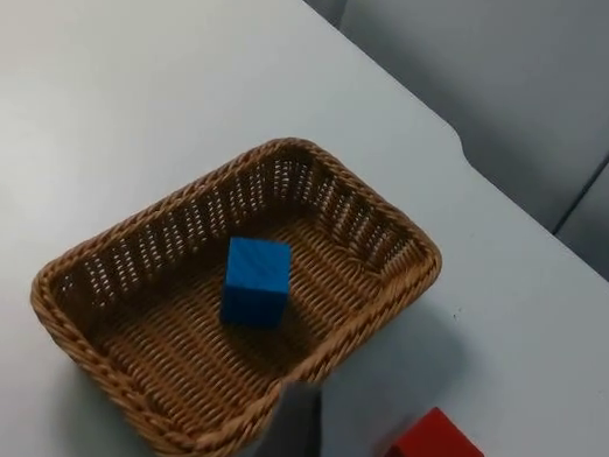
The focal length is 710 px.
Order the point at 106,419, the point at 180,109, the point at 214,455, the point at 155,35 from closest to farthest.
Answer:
the point at 214,455 < the point at 106,419 < the point at 180,109 < the point at 155,35

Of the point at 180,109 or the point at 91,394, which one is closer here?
the point at 91,394

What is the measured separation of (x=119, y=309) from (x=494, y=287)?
1.162ft

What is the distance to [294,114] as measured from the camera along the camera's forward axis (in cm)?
79.5

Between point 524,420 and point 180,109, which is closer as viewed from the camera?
point 524,420

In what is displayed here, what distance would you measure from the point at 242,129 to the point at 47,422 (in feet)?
1.207

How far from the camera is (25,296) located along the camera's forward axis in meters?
0.574

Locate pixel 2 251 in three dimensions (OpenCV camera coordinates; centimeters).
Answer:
(-25.3, 1.9, 59.7)

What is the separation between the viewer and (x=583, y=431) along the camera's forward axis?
23.95 inches

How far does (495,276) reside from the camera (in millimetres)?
702

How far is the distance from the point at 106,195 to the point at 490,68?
1.461 ft

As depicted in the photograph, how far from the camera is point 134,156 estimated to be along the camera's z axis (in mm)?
700

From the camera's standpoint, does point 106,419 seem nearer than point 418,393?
Yes

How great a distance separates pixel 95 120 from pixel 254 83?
19.0cm

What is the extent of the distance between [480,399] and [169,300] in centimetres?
27.6

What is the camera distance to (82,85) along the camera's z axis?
749mm

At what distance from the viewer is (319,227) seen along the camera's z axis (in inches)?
26.74

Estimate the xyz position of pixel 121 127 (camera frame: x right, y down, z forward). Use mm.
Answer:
(-185, -102, 722)

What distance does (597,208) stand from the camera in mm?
774

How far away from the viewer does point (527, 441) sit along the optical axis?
23.23 inches

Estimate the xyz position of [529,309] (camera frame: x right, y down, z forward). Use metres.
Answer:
(0.214, 0.078, 0.684)

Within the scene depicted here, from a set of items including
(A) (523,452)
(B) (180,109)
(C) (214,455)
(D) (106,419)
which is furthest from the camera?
(B) (180,109)

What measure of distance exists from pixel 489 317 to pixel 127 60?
18.64 inches
